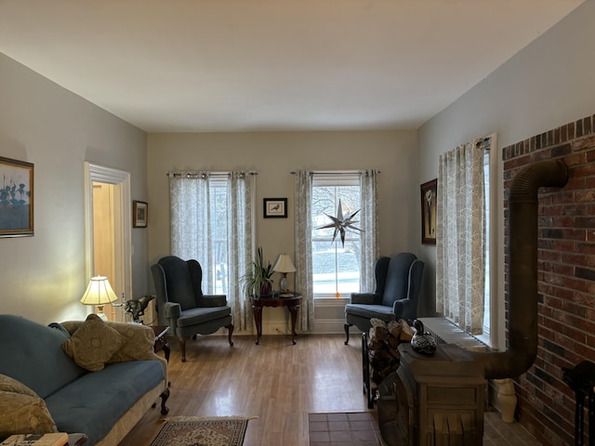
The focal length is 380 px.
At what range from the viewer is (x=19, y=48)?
253 cm

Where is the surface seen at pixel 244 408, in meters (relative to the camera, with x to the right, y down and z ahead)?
(-0.43, 1.49, 3.08)

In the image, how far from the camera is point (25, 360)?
228 cm

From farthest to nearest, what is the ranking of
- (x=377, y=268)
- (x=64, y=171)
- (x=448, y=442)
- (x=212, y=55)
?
(x=377, y=268) > (x=64, y=171) > (x=212, y=55) > (x=448, y=442)

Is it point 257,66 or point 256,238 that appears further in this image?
point 256,238

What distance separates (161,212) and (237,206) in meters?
1.03

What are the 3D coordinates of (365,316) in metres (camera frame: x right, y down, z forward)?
(0.77, 1.05, 4.32)

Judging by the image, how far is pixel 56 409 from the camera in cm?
212

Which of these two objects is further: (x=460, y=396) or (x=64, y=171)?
(x=64, y=171)

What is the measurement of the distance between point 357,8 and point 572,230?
1.70 meters

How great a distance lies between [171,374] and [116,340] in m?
1.20

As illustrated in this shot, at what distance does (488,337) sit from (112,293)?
126 inches

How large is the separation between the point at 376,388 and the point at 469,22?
8.68ft

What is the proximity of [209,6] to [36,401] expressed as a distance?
84.9 inches

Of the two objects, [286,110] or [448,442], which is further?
[286,110]

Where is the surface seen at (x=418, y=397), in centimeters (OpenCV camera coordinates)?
(65, 93, 205)

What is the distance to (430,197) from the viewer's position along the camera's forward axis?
4422mm

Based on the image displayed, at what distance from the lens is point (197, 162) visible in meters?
5.09

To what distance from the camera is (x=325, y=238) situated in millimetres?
5137

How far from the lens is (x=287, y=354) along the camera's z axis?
14.2ft

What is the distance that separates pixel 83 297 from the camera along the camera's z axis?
10.9ft

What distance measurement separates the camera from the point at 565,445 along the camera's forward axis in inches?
85.0

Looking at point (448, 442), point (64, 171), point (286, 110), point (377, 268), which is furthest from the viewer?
point (377, 268)
